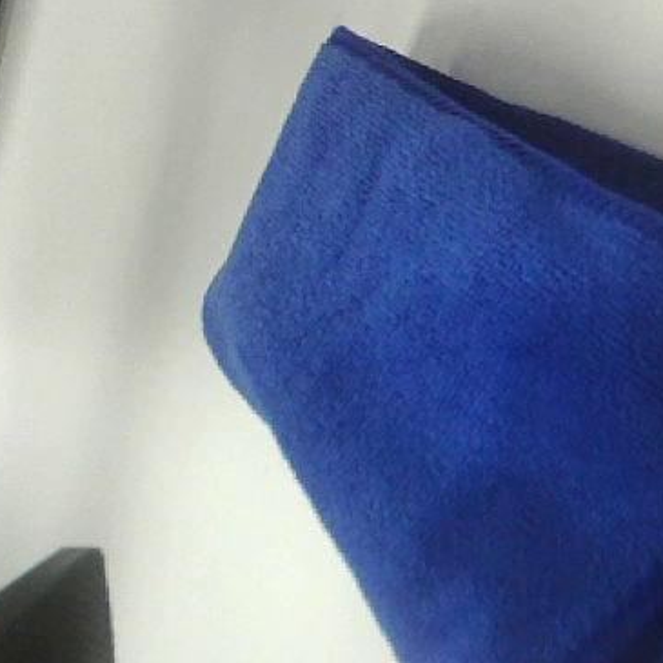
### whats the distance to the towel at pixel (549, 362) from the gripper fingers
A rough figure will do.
Close to 5 centimetres.

